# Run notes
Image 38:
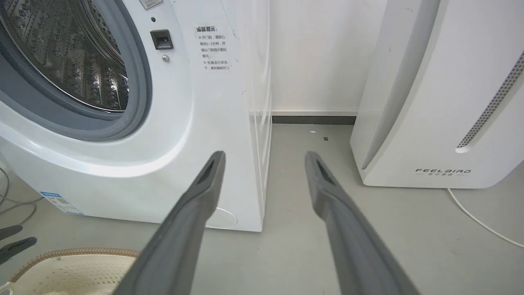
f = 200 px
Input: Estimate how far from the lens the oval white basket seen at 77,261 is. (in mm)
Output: 393 millimetres
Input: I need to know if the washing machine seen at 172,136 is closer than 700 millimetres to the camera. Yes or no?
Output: yes
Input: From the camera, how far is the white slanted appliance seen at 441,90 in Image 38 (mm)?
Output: 378 millimetres
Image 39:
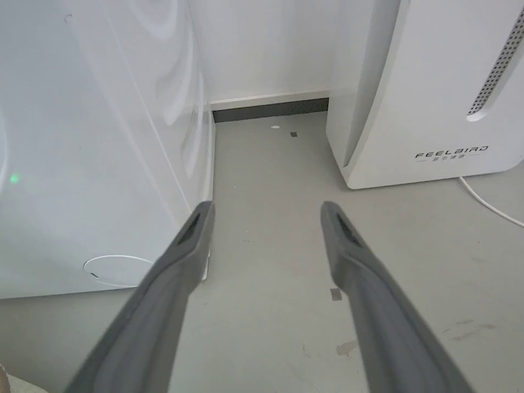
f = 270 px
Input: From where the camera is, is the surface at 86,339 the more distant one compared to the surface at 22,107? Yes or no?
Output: yes
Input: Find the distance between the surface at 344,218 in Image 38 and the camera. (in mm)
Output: 74 millimetres
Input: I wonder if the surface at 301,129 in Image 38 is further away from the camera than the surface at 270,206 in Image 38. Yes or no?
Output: yes
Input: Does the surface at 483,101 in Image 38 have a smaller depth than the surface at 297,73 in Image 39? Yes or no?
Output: yes
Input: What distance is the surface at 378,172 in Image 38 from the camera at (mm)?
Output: 573 millimetres
